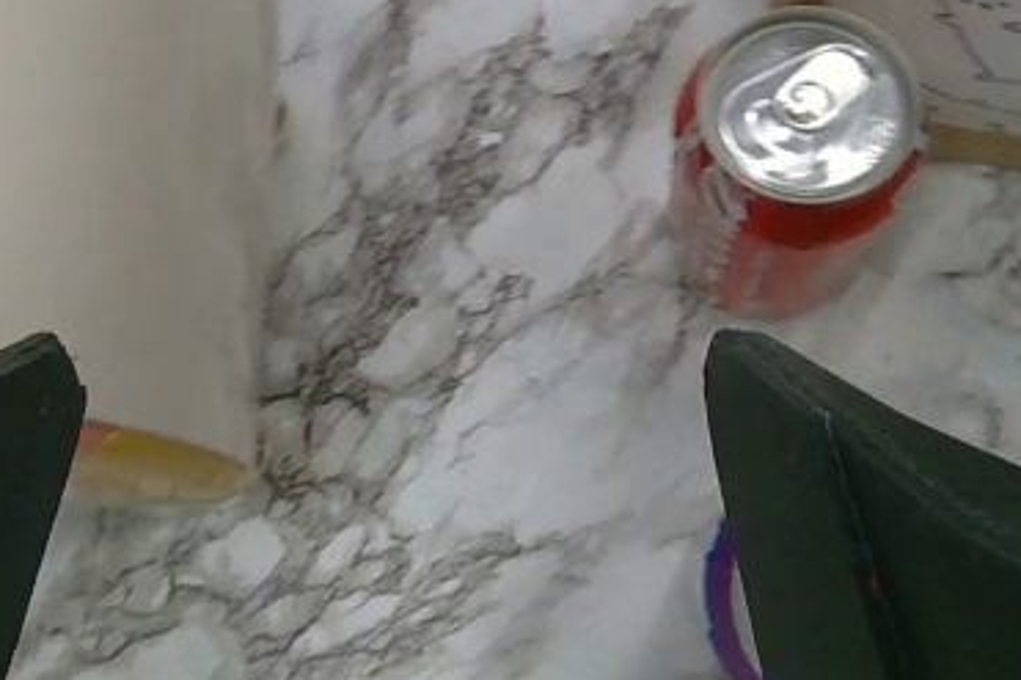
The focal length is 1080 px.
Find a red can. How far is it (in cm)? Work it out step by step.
Pixel: (802, 141)
Endpoints: (675, 156), (914, 169)
Size in the image = √((914 - 675)² + (169 - 156)²) = 239 px
True size ≈ 5.9 cm
Distance from the camera = focal length × true size / size in the image = 1080 × 5.9 / 239 = 26.7 cm
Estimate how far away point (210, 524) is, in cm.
38.3
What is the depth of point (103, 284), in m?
0.22
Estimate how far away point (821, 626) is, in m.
0.11
